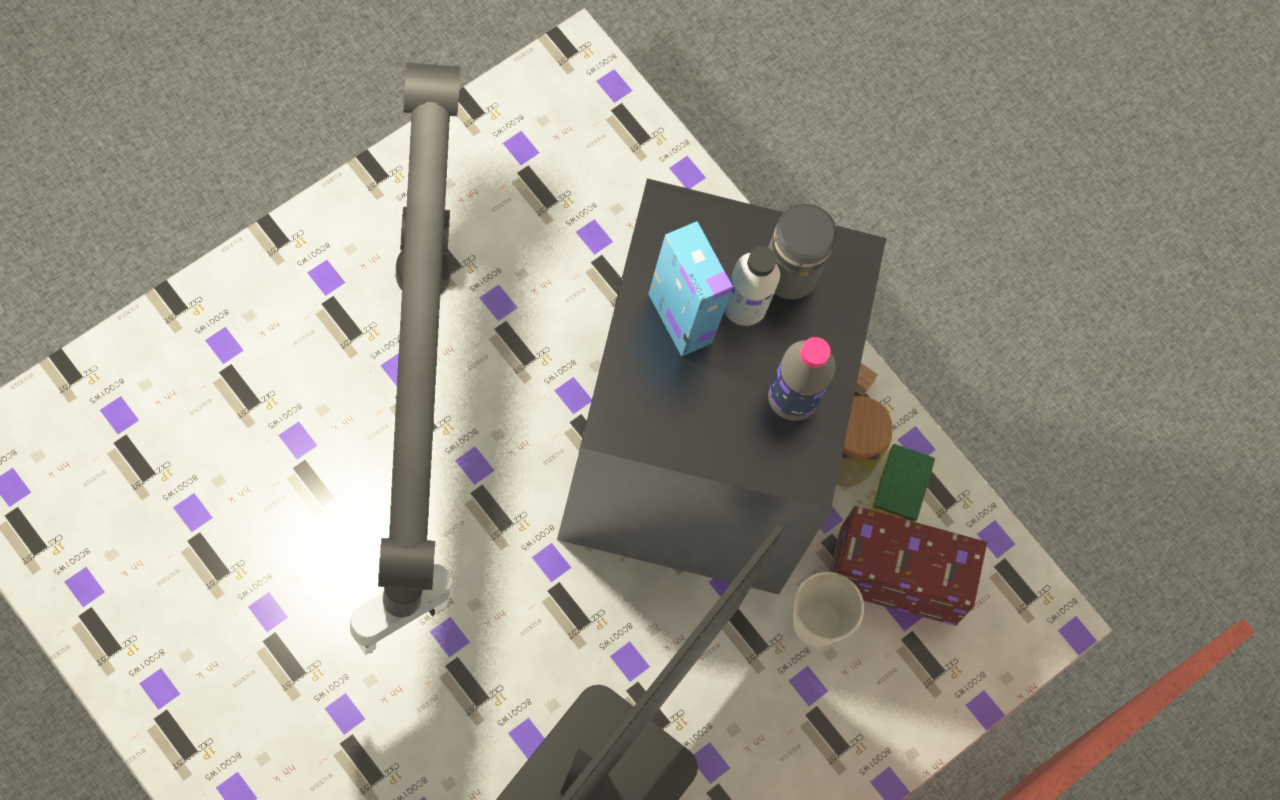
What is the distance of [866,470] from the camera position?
114.88 inches

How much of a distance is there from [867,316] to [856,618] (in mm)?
401

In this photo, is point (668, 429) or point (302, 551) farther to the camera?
point (302, 551)

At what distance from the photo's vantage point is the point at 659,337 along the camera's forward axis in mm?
2629

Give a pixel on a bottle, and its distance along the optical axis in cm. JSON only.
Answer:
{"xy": [802, 379], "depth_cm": 251.1}

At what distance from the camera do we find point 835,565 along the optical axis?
289.4 cm

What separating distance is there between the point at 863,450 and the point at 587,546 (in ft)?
1.177

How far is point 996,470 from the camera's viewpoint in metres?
3.654

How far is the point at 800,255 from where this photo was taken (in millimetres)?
2549

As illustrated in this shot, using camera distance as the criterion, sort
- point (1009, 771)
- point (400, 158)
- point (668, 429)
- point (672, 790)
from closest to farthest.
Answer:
point (668, 429) → point (672, 790) → point (400, 158) → point (1009, 771)

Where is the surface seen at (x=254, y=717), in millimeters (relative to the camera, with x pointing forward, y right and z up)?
(2799, -456, -376)

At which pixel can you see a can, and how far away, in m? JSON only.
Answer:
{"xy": [802, 248], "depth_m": 2.550}

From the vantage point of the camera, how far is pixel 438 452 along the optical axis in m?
2.933

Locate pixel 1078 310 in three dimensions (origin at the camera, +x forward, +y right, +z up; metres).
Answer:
(3.760, 0.697, 0.142)

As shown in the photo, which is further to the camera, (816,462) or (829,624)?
(829,624)

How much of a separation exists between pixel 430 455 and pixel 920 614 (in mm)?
739

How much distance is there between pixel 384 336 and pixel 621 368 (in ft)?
1.560

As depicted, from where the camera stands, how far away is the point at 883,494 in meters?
2.949

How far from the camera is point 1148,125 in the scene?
3.886m
